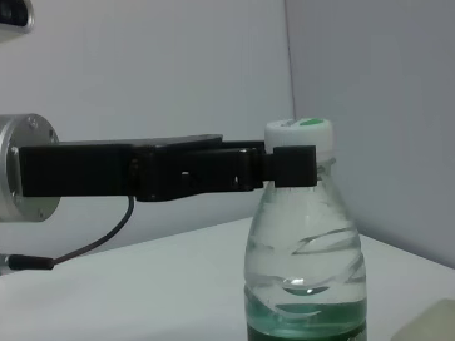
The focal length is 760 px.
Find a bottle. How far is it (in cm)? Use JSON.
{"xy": [303, 268], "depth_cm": 34.2}
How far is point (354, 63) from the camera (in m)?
0.739
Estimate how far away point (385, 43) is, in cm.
68.5
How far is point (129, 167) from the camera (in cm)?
34.3
